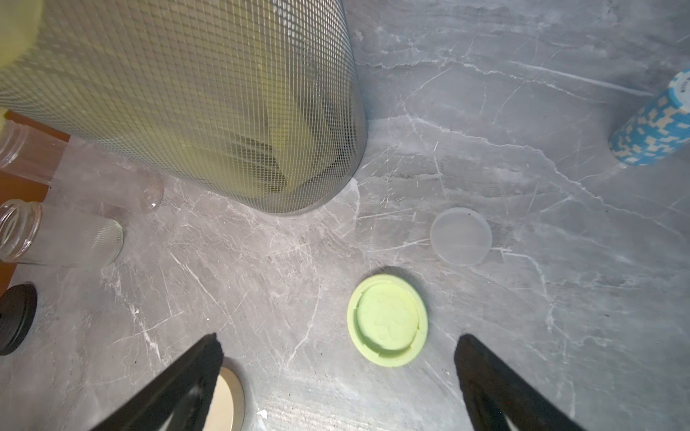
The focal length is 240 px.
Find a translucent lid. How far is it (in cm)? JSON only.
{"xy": [460, 236], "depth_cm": 23.9}
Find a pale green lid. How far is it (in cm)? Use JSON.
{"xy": [387, 322], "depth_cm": 24.9}
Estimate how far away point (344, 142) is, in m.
0.259
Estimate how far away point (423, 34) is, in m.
0.337
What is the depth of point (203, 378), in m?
0.085
